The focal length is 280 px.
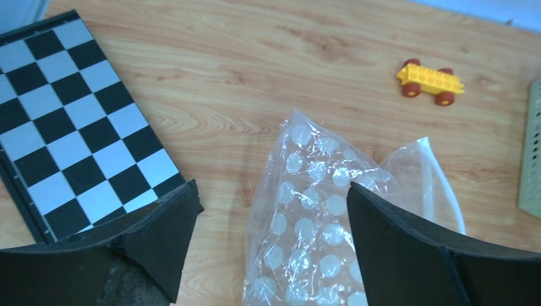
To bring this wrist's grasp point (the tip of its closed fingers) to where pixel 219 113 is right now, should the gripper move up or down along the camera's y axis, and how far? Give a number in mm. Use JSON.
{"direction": "up", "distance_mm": 78}

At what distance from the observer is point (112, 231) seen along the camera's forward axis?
0.266ft

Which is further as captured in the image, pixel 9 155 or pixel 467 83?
pixel 467 83

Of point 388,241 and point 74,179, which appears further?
point 74,179

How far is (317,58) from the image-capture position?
457 millimetres

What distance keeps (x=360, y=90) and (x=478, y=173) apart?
0.783ft

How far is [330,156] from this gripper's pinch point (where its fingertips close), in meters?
0.186

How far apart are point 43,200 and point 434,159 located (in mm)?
452

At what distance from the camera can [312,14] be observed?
0.482 meters

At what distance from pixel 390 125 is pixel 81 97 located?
1.438 feet

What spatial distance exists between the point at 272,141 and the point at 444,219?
23.8 centimetres

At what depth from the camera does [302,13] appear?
0.479 meters

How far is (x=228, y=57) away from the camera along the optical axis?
427mm

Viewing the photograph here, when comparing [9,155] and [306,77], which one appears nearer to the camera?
[9,155]

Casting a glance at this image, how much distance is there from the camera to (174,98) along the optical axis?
15.43 inches

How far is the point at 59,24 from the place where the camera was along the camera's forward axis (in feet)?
1.154

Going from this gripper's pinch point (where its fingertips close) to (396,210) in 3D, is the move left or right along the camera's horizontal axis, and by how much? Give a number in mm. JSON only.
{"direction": "right", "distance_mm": 47}

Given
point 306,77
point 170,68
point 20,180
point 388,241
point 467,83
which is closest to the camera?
point 388,241

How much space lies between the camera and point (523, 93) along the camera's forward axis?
52.3cm

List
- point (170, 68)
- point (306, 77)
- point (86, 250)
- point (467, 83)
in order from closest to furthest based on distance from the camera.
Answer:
point (86, 250)
point (170, 68)
point (306, 77)
point (467, 83)

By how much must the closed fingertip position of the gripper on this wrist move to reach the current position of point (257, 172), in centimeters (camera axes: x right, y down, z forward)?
(-2.4, 0.6, 23.5)

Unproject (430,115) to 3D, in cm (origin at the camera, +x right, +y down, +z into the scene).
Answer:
(26.5, -6.8, 46.7)

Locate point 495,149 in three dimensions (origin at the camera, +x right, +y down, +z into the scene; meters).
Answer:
(0.381, -0.010, 0.472)

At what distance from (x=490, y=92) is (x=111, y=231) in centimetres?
63.4

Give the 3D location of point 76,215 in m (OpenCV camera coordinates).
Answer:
(-0.214, 0.065, 0.295)

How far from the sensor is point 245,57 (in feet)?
1.419

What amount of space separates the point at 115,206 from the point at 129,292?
265mm
